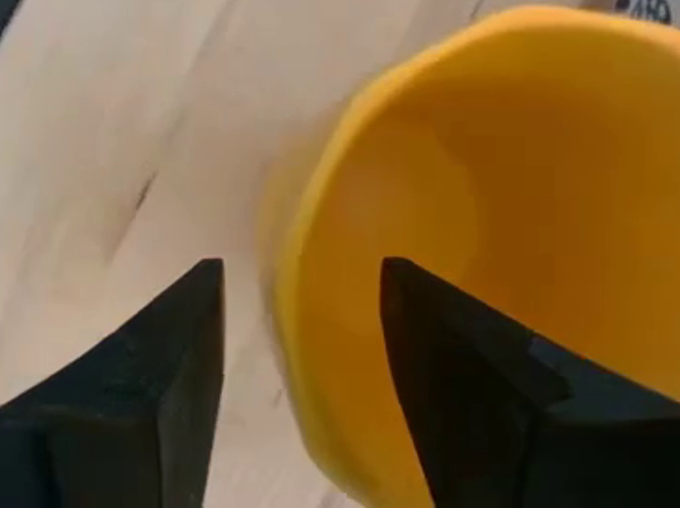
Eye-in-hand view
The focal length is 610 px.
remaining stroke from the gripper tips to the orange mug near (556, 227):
32 mm.
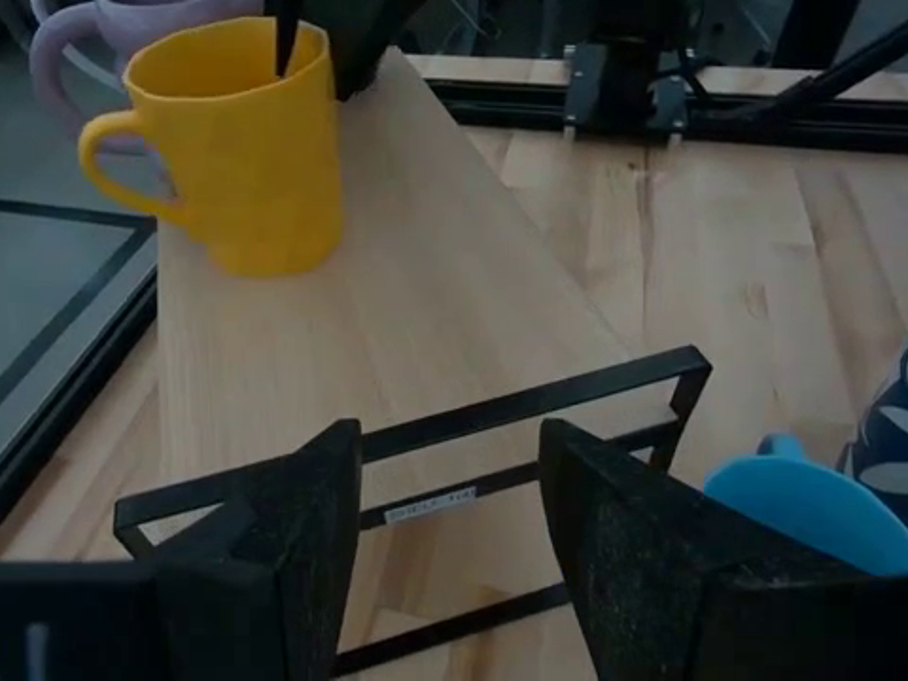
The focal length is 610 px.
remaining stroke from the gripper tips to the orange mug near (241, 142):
161 mm.
